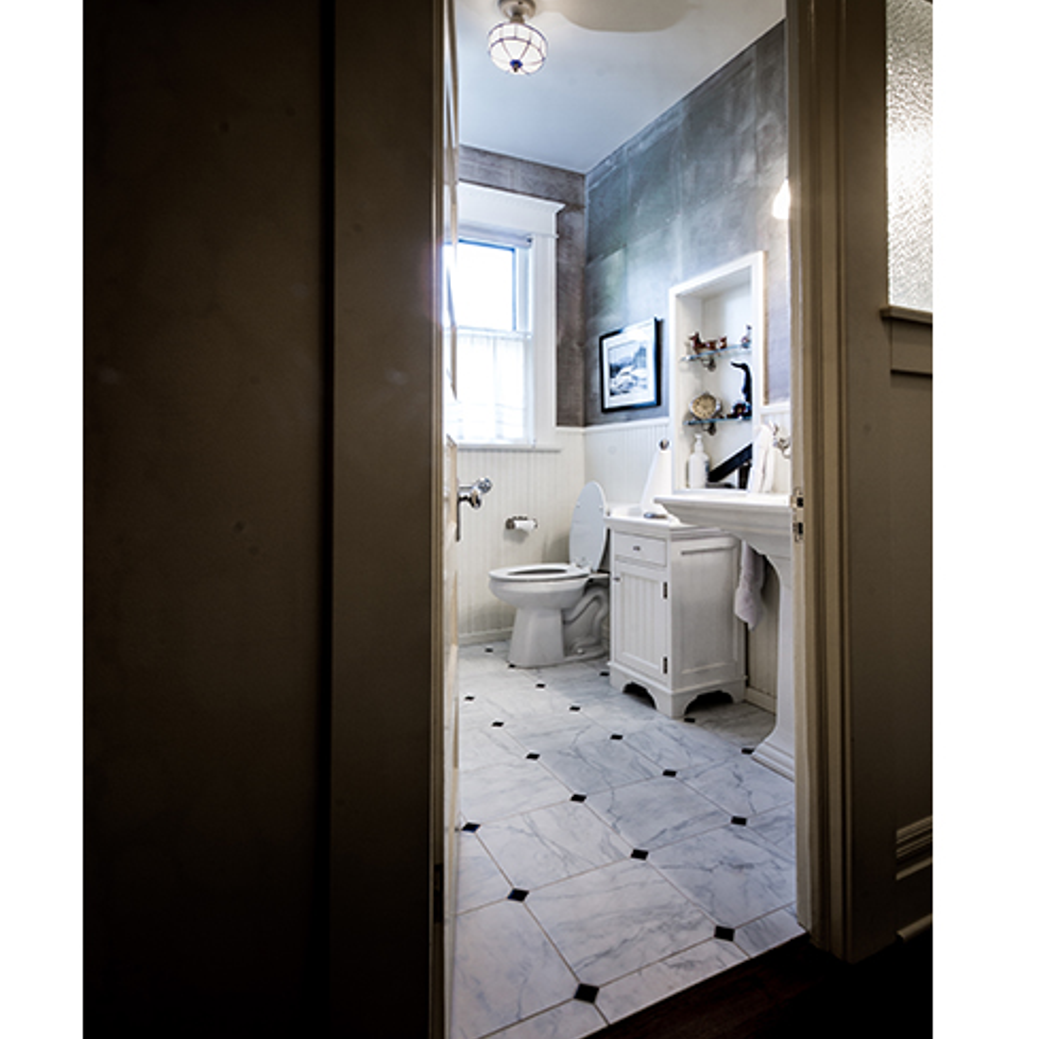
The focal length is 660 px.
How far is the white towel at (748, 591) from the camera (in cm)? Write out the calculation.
Opposite edges: (754, 549), (747, 627)
Actual size ≈ 30.9 cm
Size in the image = √((754 - 747)² + (627 - 549)²) = 78 px
Distance from the camera = focal length · actual size / size in the image = 660 · 30.9 / 78 = 261.5 cm
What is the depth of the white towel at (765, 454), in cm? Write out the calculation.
Opposite edges: (770, 424), (759, 493)
Actual size ≈ 28.7 cm
Size in the image = √((770 - 759)² + (493 - 424)²) = 70 px
Distance from the camera = focal length · actual size / size in the image = 660 · 28.7 / 70 = 270.6 cm
